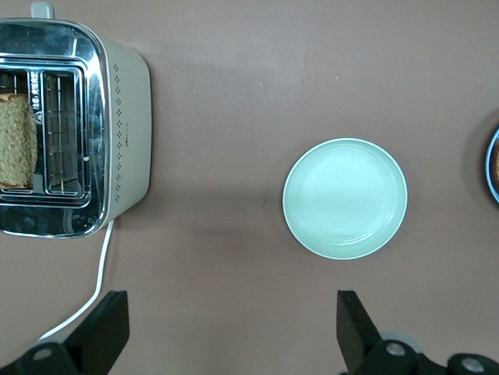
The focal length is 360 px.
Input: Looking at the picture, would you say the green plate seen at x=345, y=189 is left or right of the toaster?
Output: right
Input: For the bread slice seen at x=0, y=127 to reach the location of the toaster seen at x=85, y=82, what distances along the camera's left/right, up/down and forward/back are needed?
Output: right 3.3 inches / up 2.0 inches / forward 0.6 inches
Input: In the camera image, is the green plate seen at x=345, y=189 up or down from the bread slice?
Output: down
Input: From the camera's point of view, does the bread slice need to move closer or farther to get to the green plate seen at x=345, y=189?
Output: farther
